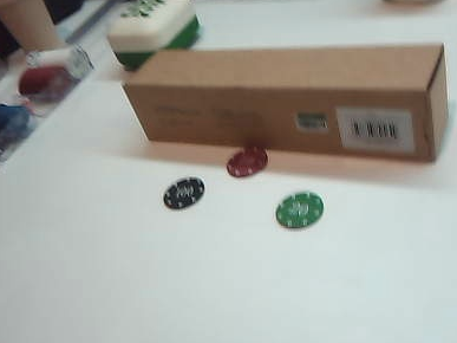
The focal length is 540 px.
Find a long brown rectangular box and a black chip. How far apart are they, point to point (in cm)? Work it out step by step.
Long brown rectangular box: at (288, 108), depth ≈ 44.9 cm
Black chip: at (184, 193), depth ≈ 48.0 cm
Offset in the image plane ≈ 11.6 cm
Depth offset = 48.0 - 44.9 = 3.1 cm
Distance = sqrt(offset in the image plane^2 + depth offset^2) = sqrt(11.6^2 + 3.1^2) = 12.0 cm
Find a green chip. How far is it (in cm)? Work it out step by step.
Position in the image: (299, 211)
Opposite edges: (275, 209), (324, 209)
Size in the image = 324 - 275 = 49 px
Physical size ≈ 3.9 cm
Distance = focal length * physical size / size in the image = 540 * 3.9 / 49 = 43.0 cm
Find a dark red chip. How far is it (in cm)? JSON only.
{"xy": [249, 162], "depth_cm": 48.6}
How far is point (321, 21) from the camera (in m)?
0.648
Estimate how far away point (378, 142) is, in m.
0.433
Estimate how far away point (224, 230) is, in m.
0.433
